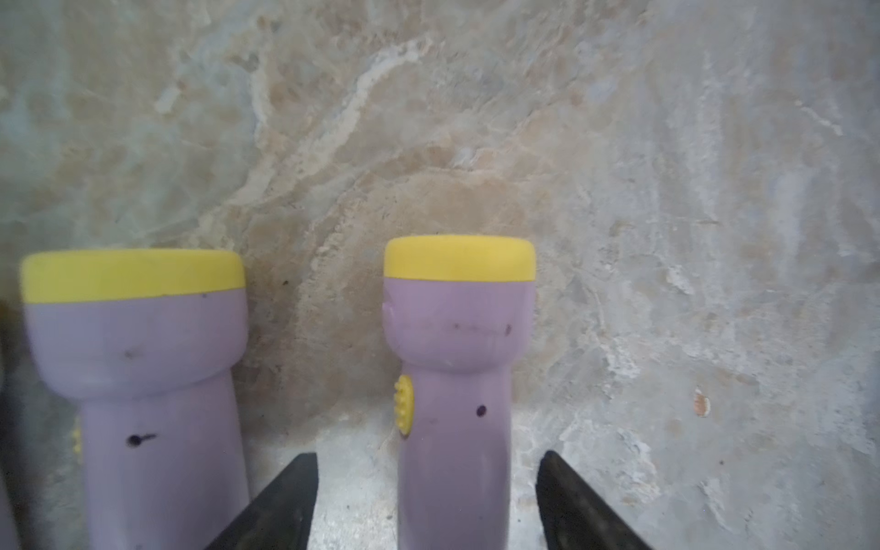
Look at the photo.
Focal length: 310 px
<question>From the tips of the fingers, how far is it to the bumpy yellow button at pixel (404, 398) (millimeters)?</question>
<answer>23</answer>
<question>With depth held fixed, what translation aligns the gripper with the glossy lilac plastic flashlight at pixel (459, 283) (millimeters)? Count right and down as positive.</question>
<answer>[8, -54]</answer>
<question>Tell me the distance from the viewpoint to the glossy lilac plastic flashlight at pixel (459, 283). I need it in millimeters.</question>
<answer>77</answer>
